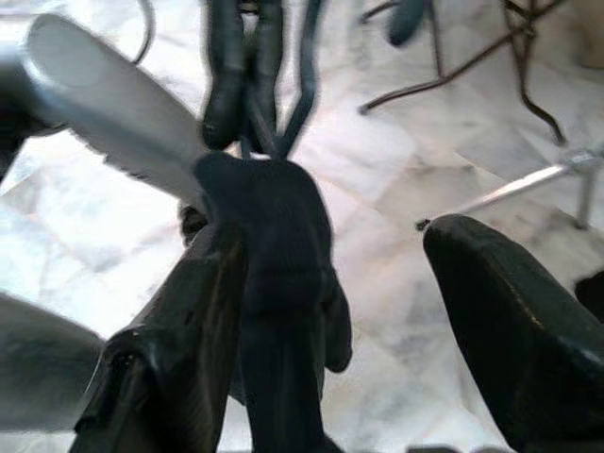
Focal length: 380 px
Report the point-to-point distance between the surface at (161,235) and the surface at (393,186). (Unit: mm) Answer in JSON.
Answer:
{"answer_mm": 619}
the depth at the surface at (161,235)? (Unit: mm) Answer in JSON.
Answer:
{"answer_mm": 968}
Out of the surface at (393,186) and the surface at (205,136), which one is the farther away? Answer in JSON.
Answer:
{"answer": "surface at (393,186)"}
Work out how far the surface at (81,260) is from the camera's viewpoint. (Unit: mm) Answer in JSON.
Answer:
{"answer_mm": 934}
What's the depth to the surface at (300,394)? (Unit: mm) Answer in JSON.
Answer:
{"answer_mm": 132}
